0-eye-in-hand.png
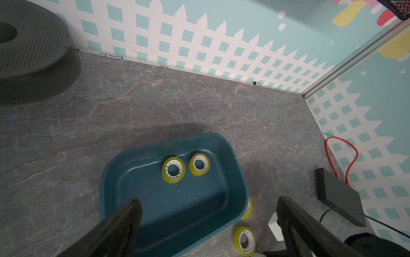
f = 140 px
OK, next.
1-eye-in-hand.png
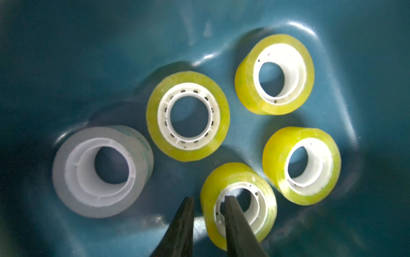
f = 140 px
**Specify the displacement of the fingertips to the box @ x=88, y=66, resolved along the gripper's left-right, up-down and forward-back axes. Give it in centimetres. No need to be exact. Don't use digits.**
left: seven centimetres, up: eight centimetres, forward: two centimetres

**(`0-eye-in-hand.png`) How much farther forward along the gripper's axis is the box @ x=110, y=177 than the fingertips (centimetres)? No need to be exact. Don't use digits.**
eleven centimetres

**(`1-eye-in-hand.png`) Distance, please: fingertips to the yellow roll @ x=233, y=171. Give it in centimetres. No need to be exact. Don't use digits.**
three centimetres

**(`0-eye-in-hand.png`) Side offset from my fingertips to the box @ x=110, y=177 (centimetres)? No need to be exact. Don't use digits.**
left: sixteen centimetres

